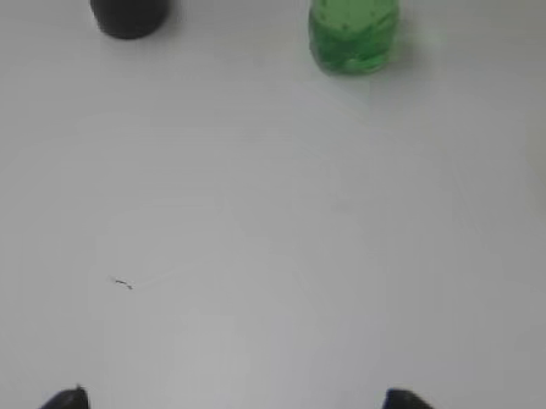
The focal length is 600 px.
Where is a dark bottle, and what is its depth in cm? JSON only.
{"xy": [134, 23], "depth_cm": 45.1}
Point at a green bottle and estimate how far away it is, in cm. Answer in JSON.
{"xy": [352, 31], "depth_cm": 38.6}
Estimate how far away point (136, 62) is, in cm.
45.4
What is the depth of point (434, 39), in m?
0.44
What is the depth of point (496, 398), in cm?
32.8
